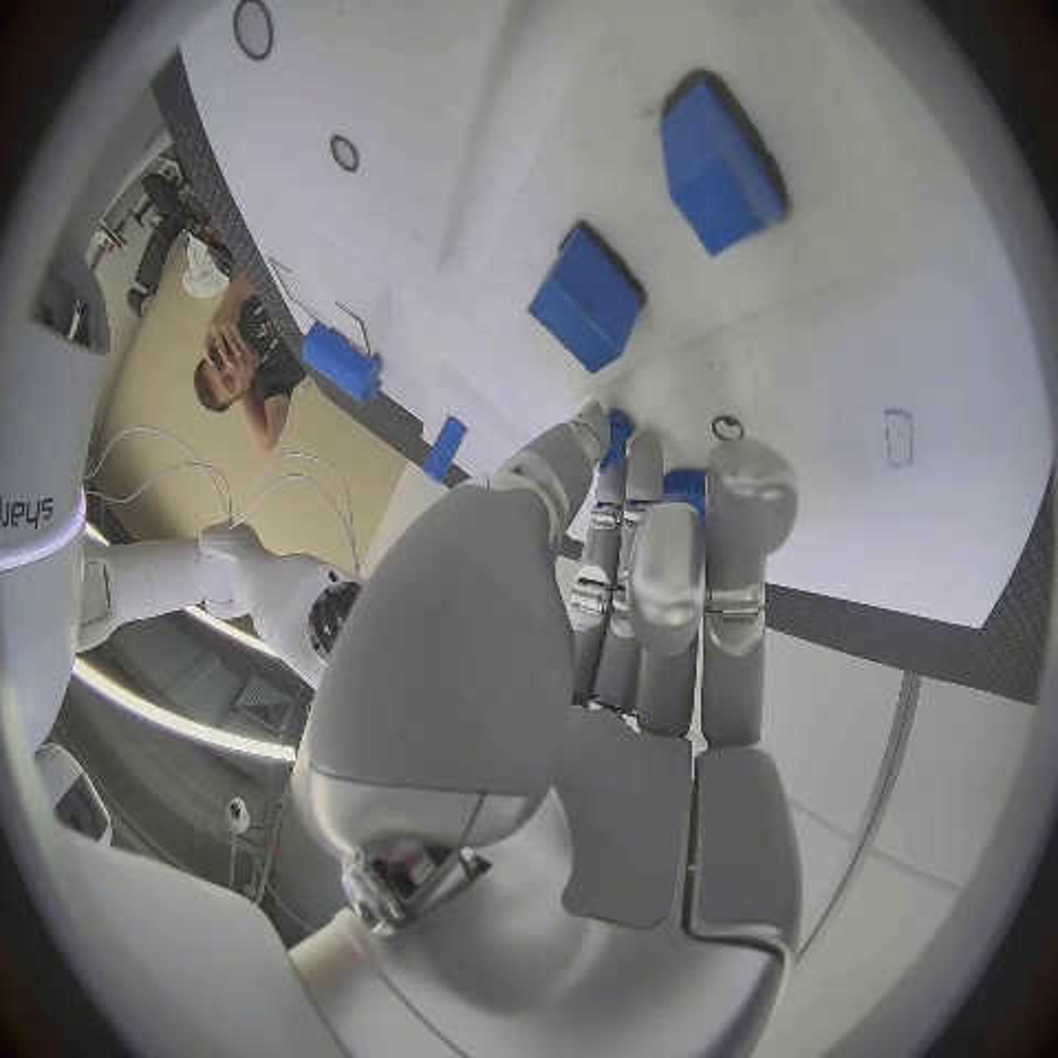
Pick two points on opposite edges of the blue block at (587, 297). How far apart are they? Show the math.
Real size: about 2.0 cm
Edges: (554, 265), (626, 336)
Apparent size = sqrt((626 - 554)^2 + (336 - 265)^2) = 101 px
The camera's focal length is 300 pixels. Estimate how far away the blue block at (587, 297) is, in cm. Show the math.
Distance from the camera = focal length * real size / apparent size = 300 * 2.0 / 101 = 5.9 cm
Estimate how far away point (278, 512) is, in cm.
127.0
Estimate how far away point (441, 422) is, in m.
0.211
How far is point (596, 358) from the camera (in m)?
0.063
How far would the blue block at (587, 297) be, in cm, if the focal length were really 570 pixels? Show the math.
Distance from the camera = focal length * real size / apparent size = 570 * 2.0 / 101 = 11.3 cm
